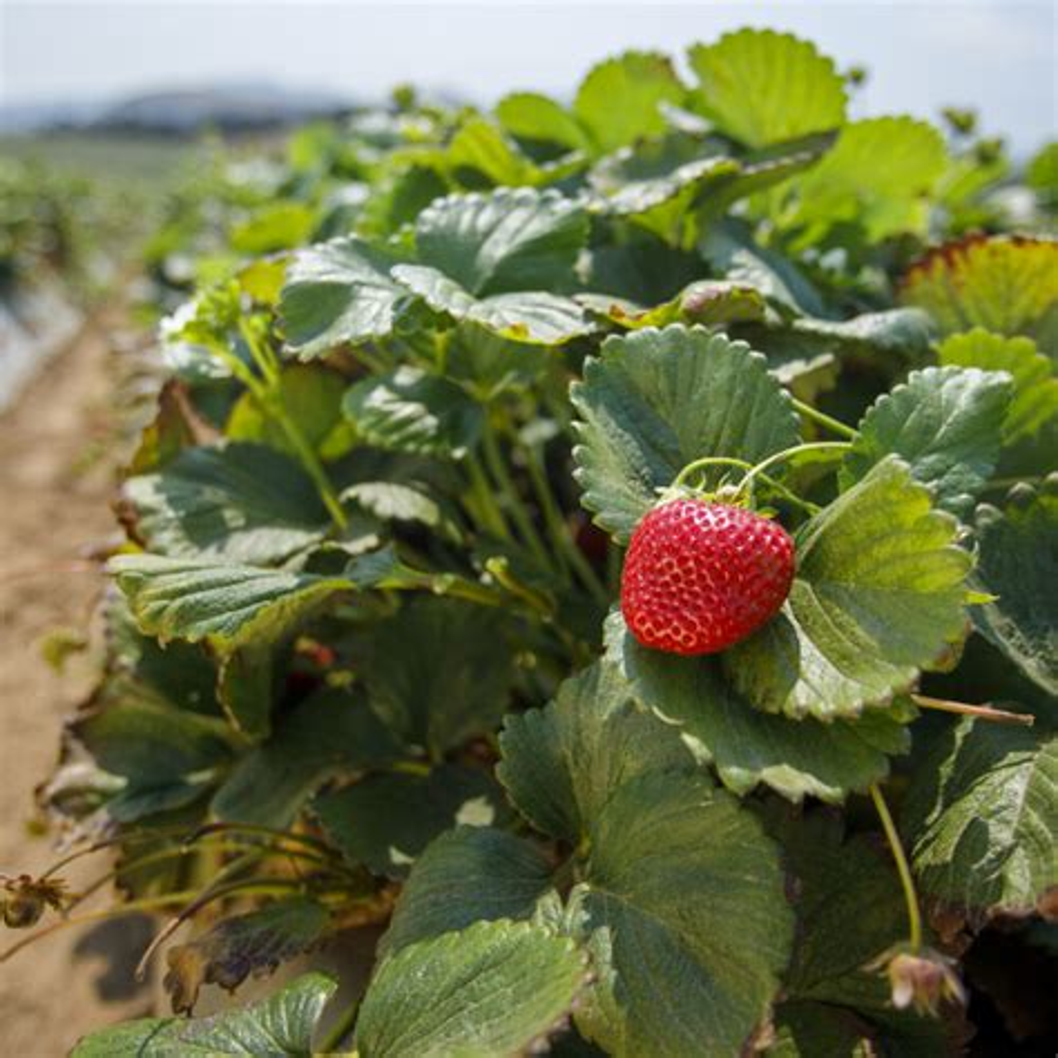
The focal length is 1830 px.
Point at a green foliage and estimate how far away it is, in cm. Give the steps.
Position in the image: (860, 603)
Edges: (780, 710), (931, 507)
Apparent size = sqrt((931 - 780)^2 + (710 - 507)^2) = 253 px
Real size: about 5.1 cm
Depth = focal length * real size / apparent size = 1830 * 5.1 / 253 = 36.9 cm
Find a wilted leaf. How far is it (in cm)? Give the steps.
Position in the image: (242, 949)
Edges: (166, 985), (324, 909)
Apparent size = sqrt((324 - 166)^2 + (985 - 909)^2) = 175 px
Real size: about 4.4 cm
Depth = focal length * real size / apparent size = 1830 * 4.4 / 175 = 46.0 cm
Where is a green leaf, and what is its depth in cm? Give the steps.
Position in the image: (755, 731)
Edges: (608, 659), (885, 775)
Apparent size = sqrt((885 - 608)^2 + (775 - 659)^2) = 300 px
Real size: about 6.1 cm
Depth = focal length * real size / apparent size = 1830 * 6.1 / 300 = 37.2 cm
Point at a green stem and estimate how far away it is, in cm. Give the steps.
Position in the image: (280, 414)
Edges: (239, 322), (347, 525)
Apparent size = sqrt((347 - 239)^2 + (525 - 322)^2) = 230 px
Real size: about 7.0 cm
Depth = focal length * real size / apparent size = 1830 * 7.0 / 230 = 55.7 cm
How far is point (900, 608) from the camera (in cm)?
36.8
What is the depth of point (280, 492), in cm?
54.4
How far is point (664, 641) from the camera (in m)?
0.371
